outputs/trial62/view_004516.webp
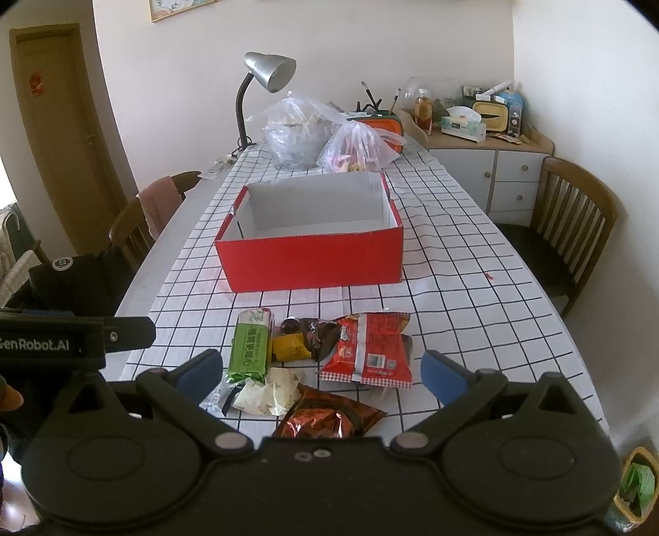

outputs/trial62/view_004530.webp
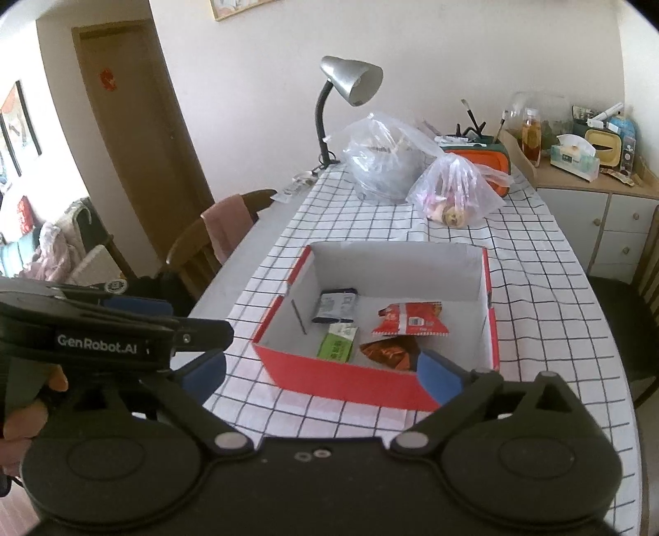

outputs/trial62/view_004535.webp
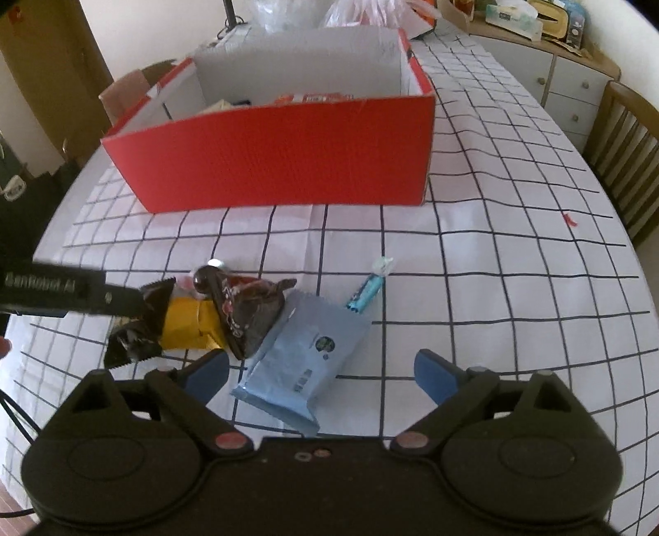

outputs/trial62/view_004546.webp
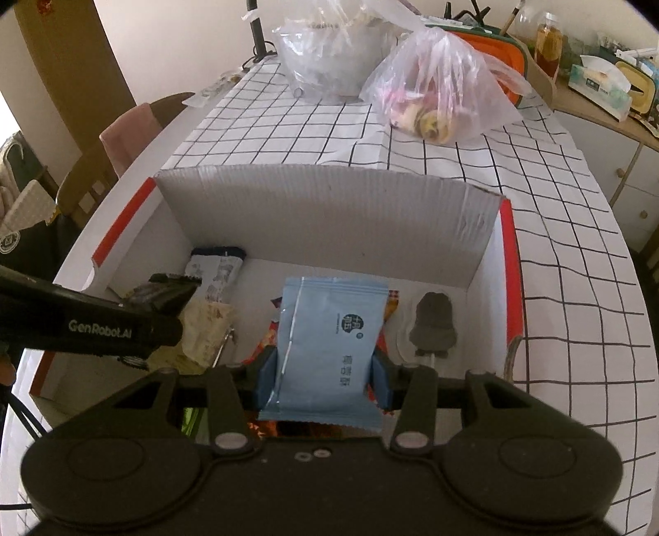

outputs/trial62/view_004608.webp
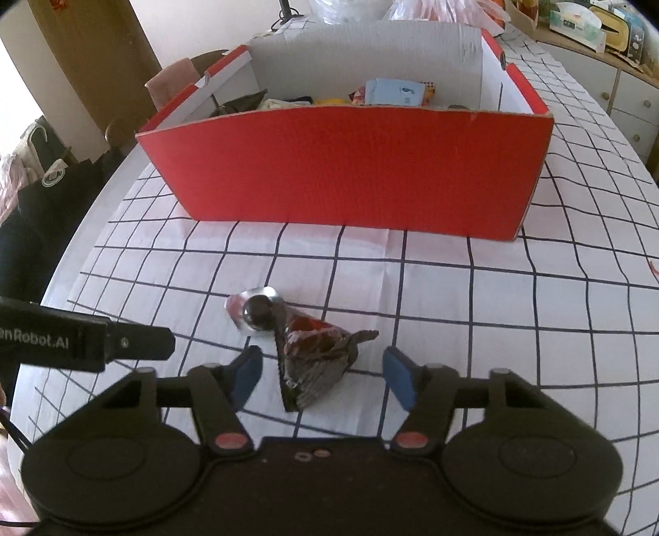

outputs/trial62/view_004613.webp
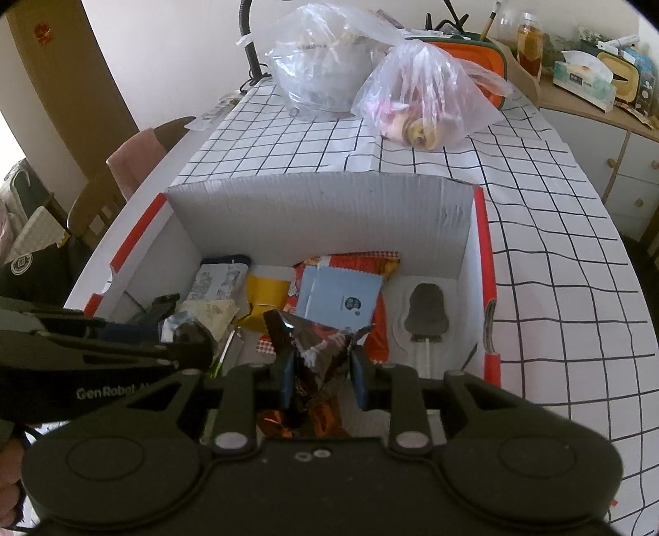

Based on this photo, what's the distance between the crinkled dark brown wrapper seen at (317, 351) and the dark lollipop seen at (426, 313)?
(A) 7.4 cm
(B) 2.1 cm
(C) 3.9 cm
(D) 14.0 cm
(D) 14.0 cm

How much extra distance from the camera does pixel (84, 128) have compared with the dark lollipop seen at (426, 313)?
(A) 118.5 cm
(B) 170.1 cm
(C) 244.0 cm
(A) 118.5 cm

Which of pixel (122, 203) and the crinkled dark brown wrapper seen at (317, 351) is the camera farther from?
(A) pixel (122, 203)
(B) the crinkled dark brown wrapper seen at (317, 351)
(A) pixel (122, 203)

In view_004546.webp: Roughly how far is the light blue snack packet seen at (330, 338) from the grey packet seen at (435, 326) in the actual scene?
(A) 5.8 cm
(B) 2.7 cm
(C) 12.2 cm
(C) 12.2 cm

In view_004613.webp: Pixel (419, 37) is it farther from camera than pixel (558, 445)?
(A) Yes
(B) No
(A) Yes

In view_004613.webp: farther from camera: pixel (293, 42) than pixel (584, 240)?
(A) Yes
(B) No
(A) Yes

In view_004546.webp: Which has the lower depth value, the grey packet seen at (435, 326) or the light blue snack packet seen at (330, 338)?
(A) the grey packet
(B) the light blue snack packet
(B) the light blue snack packet

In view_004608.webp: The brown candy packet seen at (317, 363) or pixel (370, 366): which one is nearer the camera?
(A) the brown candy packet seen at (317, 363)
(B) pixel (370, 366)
(A) the brown candy packet seen at (317, 363)

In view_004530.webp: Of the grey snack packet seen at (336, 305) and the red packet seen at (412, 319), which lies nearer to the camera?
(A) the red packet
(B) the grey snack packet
(A) the red packet

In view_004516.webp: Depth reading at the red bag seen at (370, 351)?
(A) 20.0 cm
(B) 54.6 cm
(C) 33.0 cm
(C) 33.0 cm

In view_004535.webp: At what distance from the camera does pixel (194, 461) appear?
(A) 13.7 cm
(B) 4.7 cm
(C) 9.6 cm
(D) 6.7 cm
(B) 4.7 cm

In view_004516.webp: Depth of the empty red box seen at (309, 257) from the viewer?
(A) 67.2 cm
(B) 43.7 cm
(B) 43.7 cm

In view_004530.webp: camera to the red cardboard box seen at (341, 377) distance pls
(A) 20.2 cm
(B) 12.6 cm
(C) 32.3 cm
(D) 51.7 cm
(C) 32.3 cm

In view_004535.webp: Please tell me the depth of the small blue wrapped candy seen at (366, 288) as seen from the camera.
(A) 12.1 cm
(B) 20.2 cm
(B) 20.2 cm

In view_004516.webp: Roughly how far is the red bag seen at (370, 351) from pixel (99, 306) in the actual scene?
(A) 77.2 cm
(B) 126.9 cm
(A) 77.2 cm

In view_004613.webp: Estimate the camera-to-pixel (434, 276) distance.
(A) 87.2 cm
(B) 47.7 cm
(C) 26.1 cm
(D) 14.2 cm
(C) 26.1 cm

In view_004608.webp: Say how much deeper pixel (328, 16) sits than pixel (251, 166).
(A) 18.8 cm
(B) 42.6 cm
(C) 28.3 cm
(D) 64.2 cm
(C) 28.3 cm

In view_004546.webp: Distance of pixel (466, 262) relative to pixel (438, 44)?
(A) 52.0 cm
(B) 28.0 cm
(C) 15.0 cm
(B) 28.0 cm

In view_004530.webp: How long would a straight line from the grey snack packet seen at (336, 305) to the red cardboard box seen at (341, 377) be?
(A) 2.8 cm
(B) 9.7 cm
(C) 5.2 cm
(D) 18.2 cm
(D) 18.2 cm

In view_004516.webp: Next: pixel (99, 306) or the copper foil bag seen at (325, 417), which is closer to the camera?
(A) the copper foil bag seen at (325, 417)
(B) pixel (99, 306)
(A) the copper foil bag seen at (325, 417)

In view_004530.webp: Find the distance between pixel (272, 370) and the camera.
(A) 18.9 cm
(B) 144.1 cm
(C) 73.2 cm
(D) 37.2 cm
(D) 37.2 cm

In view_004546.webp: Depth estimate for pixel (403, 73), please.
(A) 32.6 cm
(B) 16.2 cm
(A) 32.6 cm

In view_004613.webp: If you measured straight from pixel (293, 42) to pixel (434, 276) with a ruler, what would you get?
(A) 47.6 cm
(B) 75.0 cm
(A) 47.6 cm

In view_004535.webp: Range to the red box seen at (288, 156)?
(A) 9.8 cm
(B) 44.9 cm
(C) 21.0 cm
(C) 21.0 cm

